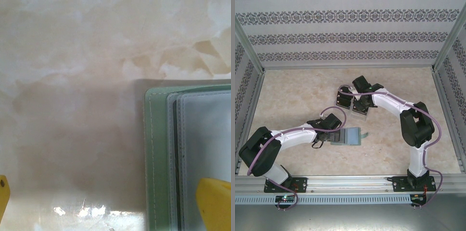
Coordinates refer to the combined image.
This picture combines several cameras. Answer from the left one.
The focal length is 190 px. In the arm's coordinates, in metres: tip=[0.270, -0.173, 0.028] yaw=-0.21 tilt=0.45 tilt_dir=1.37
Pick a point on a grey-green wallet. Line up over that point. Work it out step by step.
Grey-green wallet: at (158, 159)
Where the gripper would land: (102, 175)
Error right in the picture ~ 0.030 m
Error up in the picture ~ 0.012 m
Picture right, in the arm's axes = (cos(yaw), sin(yaw)) = (cos(-0.21), sin(-0.21)) = (0.978, -0.208)
Picture up, in the arm's axes = (-sin(yaw), cos(yaw)) = (0.208, 0.978)
Move = error right * picture right + error up * picture up = 0.030 * (0.978, -0.208) + 0.012 * (0.208, 0.978) = (0.032, 0.005) m
New position = tip + move = (0.270, -0.173) + (0.032, 0.005) = (0.302, -0.168) m
Distance to move = sqrt(0.032**2 + 0.005**2) = 0.032 m
Lined up already (within 0.02 m)? 0.032 >= 0.02, so no
